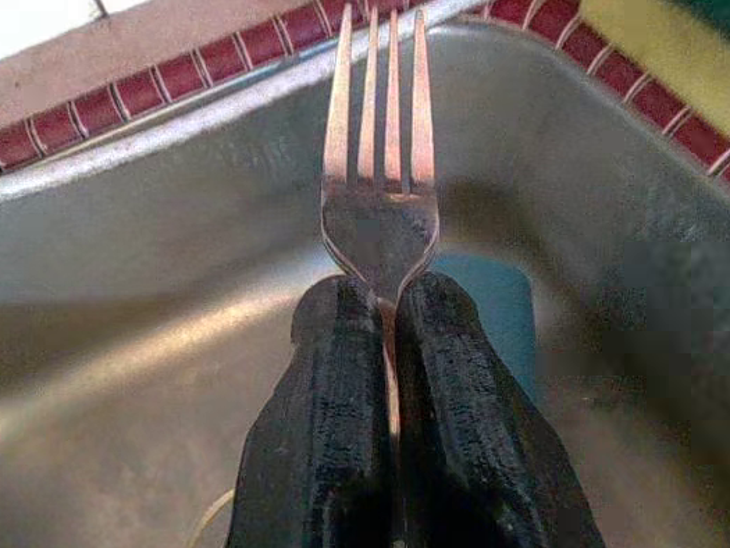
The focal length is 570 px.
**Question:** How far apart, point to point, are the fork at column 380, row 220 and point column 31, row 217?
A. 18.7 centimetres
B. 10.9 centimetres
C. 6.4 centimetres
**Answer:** A

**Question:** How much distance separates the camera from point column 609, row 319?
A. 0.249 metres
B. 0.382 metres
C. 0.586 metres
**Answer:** A

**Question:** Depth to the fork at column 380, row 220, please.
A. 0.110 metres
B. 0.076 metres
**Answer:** A

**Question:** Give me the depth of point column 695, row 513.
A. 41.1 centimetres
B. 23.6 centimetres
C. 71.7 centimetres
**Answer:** B

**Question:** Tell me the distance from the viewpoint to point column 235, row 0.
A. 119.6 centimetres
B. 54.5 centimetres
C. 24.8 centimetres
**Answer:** C

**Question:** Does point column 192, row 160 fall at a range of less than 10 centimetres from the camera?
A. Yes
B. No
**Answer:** B

